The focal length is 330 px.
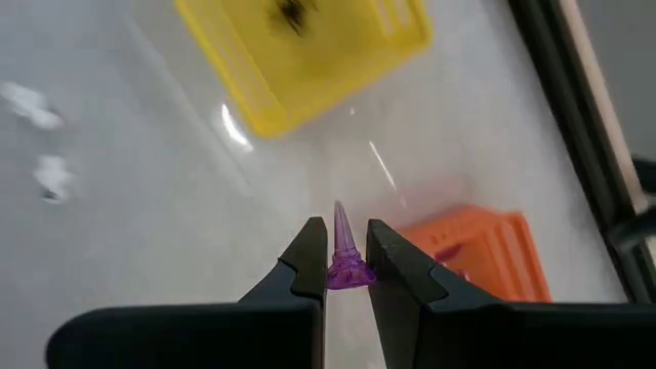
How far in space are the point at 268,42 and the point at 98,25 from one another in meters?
0.113

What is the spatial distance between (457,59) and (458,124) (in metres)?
0.046

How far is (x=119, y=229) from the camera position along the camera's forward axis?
260mm

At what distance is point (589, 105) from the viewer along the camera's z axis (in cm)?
24.2

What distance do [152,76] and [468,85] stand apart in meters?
0.226

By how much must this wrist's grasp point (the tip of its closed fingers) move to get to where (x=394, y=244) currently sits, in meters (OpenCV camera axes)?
(0.007, -0.003, -0.022)

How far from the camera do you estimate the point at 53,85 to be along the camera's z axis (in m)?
0.228

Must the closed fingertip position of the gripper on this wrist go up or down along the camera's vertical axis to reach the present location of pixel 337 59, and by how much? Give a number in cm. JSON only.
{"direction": "up", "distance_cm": 10.3}

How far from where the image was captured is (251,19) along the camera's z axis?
0.219 meters

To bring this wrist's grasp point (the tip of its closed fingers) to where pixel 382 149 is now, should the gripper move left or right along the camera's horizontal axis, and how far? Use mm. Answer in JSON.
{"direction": "right", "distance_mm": 33}

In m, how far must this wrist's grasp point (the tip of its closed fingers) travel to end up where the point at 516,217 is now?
0.154

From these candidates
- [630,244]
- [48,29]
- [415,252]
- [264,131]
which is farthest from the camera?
[630,244]

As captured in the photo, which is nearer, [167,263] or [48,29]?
[48,29]

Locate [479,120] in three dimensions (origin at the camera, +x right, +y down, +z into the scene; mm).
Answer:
(116, -47, 251)

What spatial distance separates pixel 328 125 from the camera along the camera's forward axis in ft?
0.809

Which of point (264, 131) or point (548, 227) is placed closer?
point (264, 131)

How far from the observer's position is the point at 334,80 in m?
0.225

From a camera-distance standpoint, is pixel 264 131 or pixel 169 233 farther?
pixel 169 233

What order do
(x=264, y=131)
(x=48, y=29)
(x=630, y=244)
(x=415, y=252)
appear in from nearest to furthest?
(x=415, y=252) < (x=264, y=131) < (x=48, y=29) < (x=630, y=244)

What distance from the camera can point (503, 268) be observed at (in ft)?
0.891

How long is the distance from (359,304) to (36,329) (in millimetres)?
276

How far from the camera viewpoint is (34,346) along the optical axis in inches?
11.22

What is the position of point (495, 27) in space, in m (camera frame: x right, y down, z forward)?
(0.120, -0.110, 0.233)

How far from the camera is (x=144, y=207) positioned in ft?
0.839

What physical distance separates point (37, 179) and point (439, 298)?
0.986ft

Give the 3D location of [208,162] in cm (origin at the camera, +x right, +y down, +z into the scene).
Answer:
(-8.8, -1.5, 24.9)

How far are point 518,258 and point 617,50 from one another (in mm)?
188
